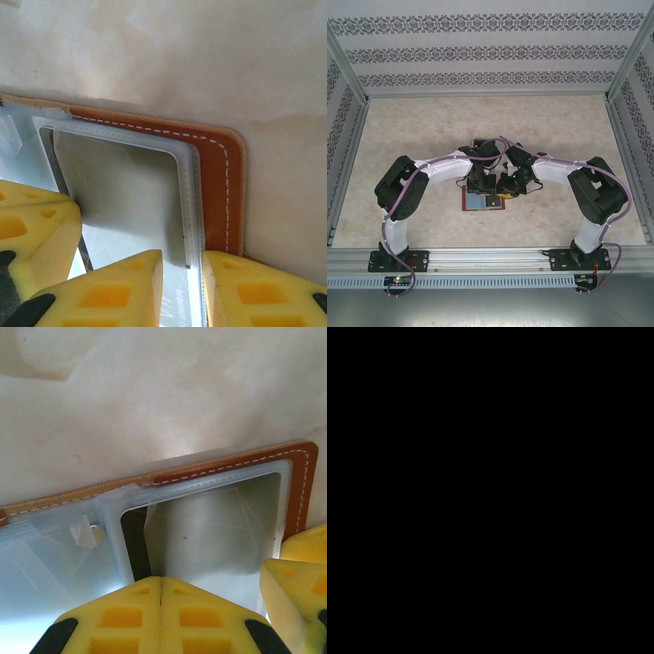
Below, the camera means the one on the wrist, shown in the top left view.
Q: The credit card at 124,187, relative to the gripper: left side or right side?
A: Left
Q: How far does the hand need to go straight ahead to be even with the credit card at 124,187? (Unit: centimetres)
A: 0.9 centimetres
